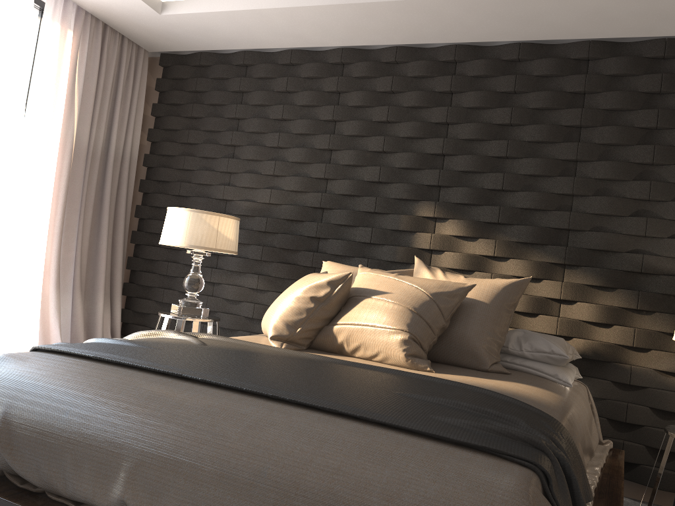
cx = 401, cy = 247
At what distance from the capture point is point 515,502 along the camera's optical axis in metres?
1.25

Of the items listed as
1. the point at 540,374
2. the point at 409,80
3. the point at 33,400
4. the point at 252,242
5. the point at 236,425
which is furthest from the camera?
the point at 252,242

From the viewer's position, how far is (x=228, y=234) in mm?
3492

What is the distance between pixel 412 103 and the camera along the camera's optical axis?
3683 millimetres

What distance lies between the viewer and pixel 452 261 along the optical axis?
3483 mm

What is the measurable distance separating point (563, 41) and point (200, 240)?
246cm

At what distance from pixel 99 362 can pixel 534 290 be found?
2.26 m

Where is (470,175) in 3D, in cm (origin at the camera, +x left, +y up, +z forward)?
(-42, 44, 353)

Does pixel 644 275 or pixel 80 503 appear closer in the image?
pixel 80 503

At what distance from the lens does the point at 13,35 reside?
3.40 meters

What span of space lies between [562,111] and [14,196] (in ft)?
11.0

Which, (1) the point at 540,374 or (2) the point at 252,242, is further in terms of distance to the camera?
(2) the point at 252,242

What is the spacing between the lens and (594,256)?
10.6 ft

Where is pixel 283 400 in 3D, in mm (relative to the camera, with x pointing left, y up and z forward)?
(337, -436, 1651)

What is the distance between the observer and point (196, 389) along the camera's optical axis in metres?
1.68

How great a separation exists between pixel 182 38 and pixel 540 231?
2.88 meters

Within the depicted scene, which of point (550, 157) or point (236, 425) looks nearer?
point (236, 425)

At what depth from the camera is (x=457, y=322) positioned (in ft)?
8.87

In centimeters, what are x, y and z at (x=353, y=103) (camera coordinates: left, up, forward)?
(31, 96, 385)

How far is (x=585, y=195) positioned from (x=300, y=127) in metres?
1.94

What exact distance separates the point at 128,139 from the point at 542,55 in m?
3.08

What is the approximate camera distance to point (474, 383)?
2.26 m

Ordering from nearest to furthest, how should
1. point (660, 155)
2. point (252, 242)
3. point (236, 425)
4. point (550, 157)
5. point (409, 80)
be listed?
point (236, 425) < point (660, 155) < point (550, 157) < point (409, 80) < point (252, 242)
